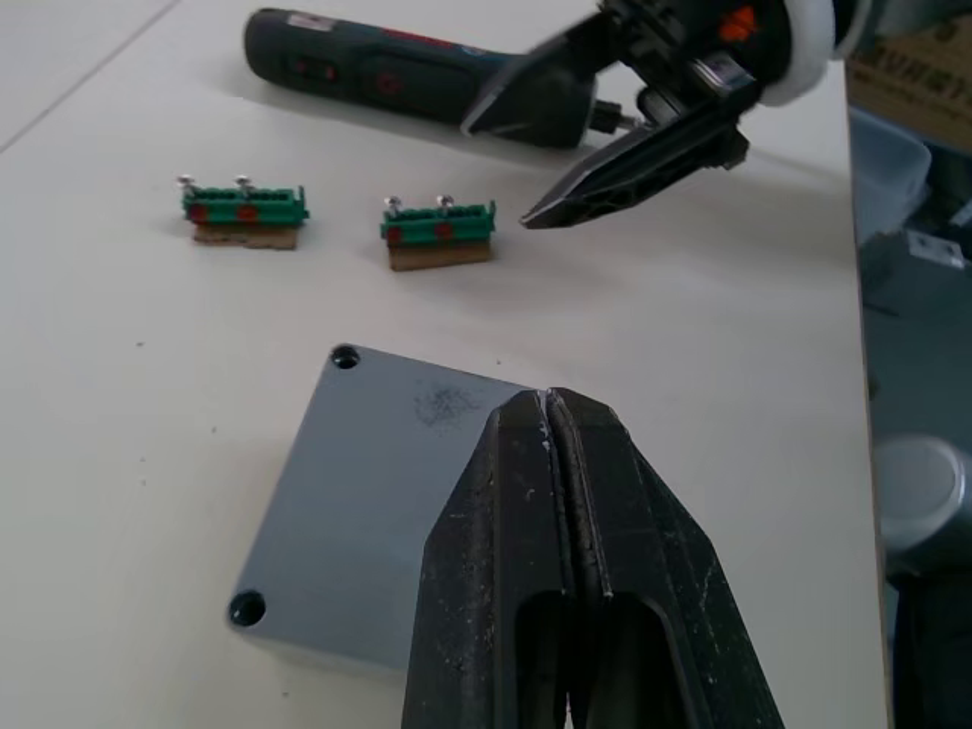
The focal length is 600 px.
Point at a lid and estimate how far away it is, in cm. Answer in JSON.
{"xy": [398, 517], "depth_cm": 14.1}
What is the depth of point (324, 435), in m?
0.149
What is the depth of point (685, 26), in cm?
20.2
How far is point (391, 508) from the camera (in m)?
0.142
